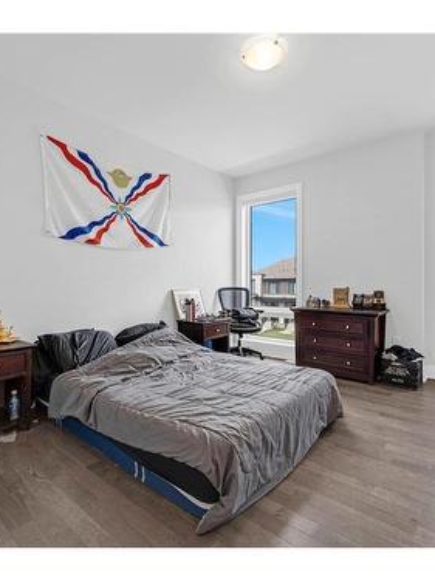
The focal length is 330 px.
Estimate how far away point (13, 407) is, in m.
2.453
